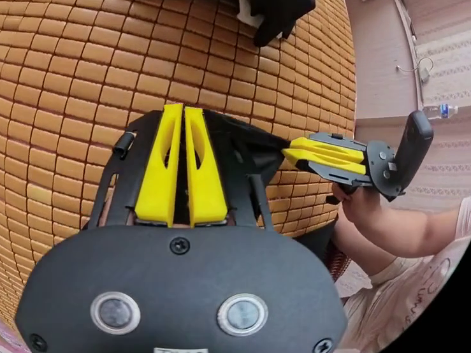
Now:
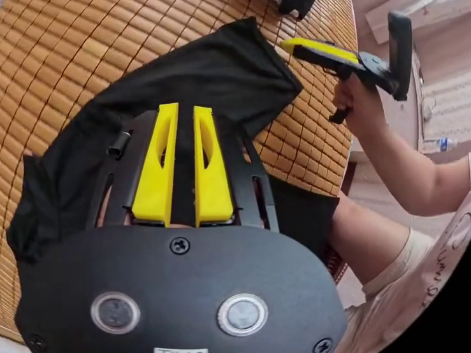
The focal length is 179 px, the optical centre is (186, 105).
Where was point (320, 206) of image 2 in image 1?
[319, 239]
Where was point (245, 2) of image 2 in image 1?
[206, 46]
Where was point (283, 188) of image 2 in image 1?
hidden
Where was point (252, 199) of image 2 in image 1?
on the gripper
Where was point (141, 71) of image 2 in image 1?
hidden
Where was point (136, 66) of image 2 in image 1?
[91, 207]
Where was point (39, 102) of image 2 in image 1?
[27, 252]
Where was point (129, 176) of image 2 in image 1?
on the gripper
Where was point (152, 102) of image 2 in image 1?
hidden
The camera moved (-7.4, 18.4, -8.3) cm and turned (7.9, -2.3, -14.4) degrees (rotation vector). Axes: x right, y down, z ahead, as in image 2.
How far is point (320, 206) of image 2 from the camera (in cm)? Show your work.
In image 1: (319, 239)
Lens distortion: too large to triangulate
Estimated depth: about 29.4 cm
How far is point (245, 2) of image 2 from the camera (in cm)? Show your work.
In image 1: (206, 46)
Lens distortion: too large to triangulate
Estimated depth: about 34.2 cm
